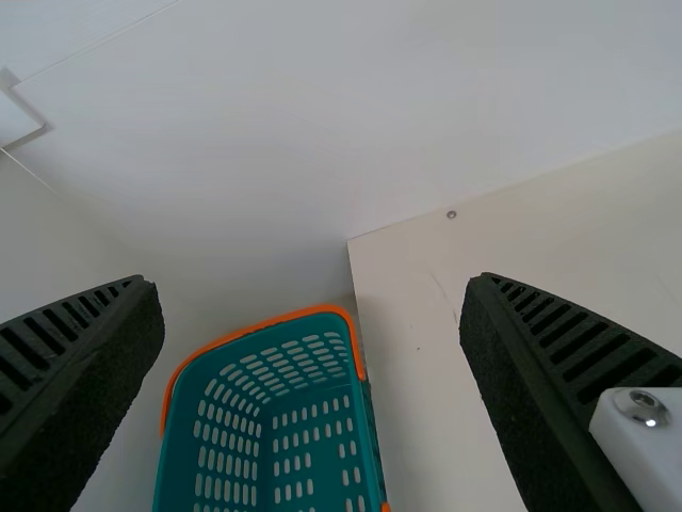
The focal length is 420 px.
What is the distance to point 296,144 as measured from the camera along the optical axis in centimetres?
54.0

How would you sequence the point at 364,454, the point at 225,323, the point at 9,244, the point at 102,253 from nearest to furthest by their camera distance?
the point at 364,454 < the point at 9,244 < the point at 102,253 < the point at 225,323

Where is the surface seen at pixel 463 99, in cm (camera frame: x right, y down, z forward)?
(15.2, -18.6, 51.5)

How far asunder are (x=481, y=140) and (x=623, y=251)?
0.22m

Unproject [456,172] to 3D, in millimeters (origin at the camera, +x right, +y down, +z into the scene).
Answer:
(166, -111, 596)

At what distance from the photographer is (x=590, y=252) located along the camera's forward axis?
0.52 m

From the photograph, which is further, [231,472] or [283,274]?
[283,274]

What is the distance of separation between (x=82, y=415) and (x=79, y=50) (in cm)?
49.4

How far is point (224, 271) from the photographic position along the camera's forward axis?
0.70m

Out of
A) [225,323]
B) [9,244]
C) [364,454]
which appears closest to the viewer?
[364,454]

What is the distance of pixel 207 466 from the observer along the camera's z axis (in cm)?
53.2

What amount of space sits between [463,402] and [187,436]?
340 mm

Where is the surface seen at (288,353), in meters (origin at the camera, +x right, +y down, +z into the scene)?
(-0.078, 0.153, 0.612)

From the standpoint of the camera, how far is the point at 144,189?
573 millimetres

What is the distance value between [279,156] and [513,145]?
1.051 feet

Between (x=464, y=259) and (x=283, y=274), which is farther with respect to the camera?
(x=283, y=274)

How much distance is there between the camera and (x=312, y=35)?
447mm

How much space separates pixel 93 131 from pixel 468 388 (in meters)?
0.54

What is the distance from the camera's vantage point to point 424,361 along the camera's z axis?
0.51m

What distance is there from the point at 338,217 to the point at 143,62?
32.2 cm

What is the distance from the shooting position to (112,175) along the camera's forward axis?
554 mm

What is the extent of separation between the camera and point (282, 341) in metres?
0.60
